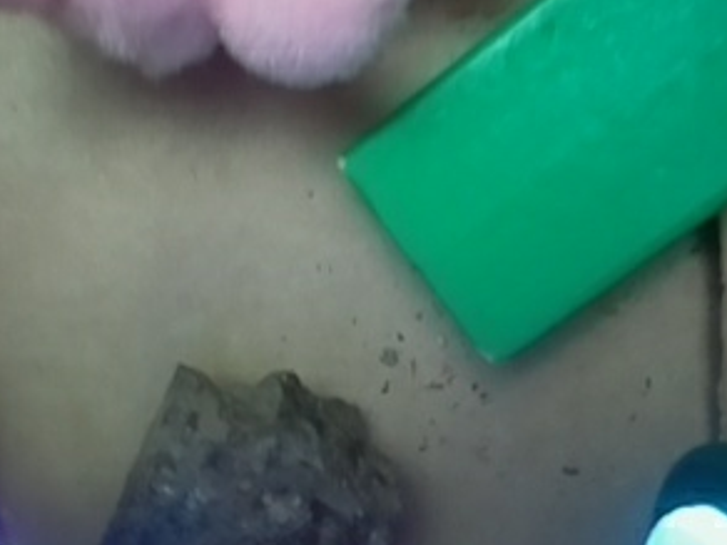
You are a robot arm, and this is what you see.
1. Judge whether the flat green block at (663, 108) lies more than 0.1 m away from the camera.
No.
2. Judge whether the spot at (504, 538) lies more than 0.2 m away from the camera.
No.
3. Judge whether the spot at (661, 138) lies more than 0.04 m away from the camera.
Yes.
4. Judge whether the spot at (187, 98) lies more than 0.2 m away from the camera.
No.
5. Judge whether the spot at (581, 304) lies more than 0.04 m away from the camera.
Yes.
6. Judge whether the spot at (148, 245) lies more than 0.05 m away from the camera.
Yes.
